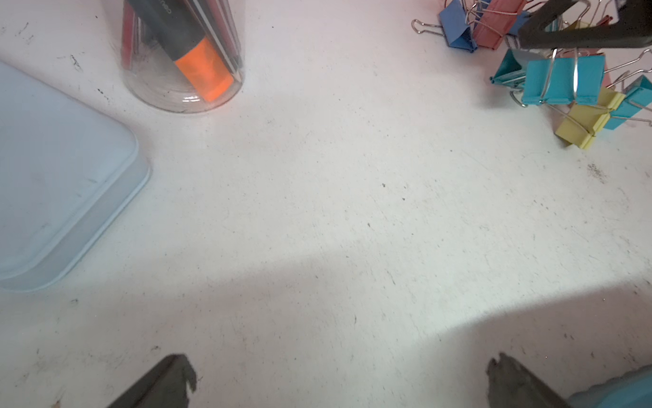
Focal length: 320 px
Prompt: So how far away from us is the point at (197, 193) in this picture? Answer in centimetres.
Response: 20.2 cm

Prompt: Along the viewing direction, how far away is the point at (646, 389)? Answer in centimetres.
Response: 13.2 cm

Prompt: I need to know: is the point at (493, 72) over 70 cm from the camera?
Response: No

Prompt: What is the direct line distance between the point at (197, 193) and the point at (102, 242)? Answer in centimetres.
Response: 5.4 cm

